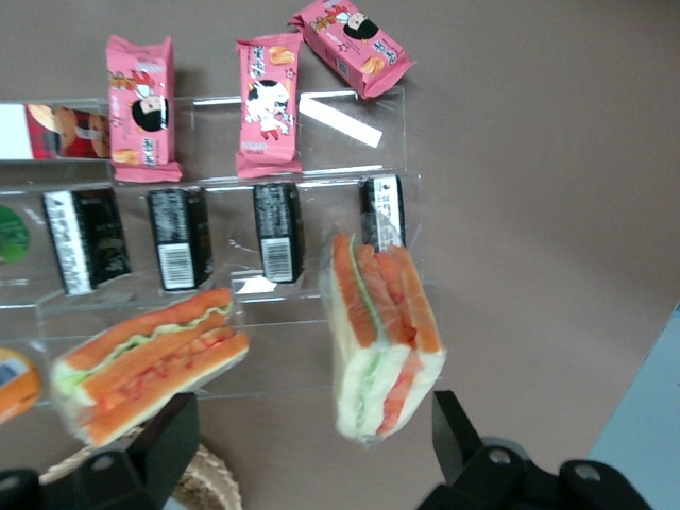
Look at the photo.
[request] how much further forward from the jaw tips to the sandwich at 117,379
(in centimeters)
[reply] 4.1
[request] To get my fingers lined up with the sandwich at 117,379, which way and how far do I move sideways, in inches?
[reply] left by 4.0
